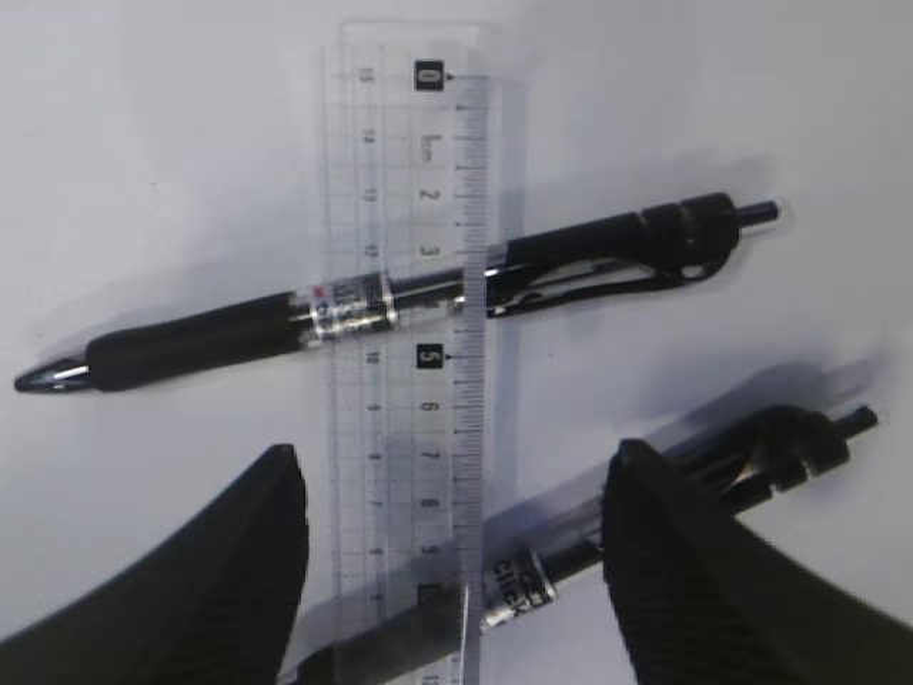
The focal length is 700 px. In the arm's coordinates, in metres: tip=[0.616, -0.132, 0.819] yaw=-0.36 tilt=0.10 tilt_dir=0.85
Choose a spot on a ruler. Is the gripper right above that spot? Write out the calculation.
Ruler: at (410, 174)
Spot straight below the gripper: (448, 422)
Offset right in the picture ≈ -0.006 m
Offset up in the picture ≈ 0.046 m
Picture right, in the arm's axes = (cos(yaw), sin(yaw)) = (cos(-0.36), sin(-0.36)) = (0.936, -0.352)
Picture up, in the arm's axes = (-sin(yaw), cos(yaw)) = (0.352, 0.936)
Move = offset right × picture right + offset up × picture up = -0.006 × (0.936, -0.352) + 0.046 × (0.352, 0.936) = (0.011, 0.045) m
Goal = tip + move = (0.616, -0.132) + (0.011, 0.045) = (0.627, -0.087) m
Distance to move = √(0.011² + 0.045²) = 0.046 m
Lined up (within 0.02 m)? 0.046 ≥ 0.02, so no
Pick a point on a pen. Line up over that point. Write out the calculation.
Pen: at (674, 246)
Spot straight below the gripper: (448, 422)
Offset right in the picture ≈ 0.042 m
Offset up in the picture ≈ 0.033 m
Picture right, in the arm's axes = (cos(yaw), sin(yaw)) = (cos(-0.36), sin(-0.36)) = (0.936, -0.352)
Picture up, in the arm's axes = (-sin(yaw), cos(yaw)) = (0.352, 0.936)
Move = offset right × picture right + offset up × picture up = 0.042 × (0.936, -0.352) + 0.033 × (0.352, 0.936) = (0.051, 0.016) m
Goal = tip + move = (0.616, -0.132) + (0.051, 0.016) = (0.667, -0.116) m
Distance to move = √(0.051² + 0.016²) = 0.053 m
Lined up to begin with (within 0.02 m)? 0.053 ≥ 0.02, so no
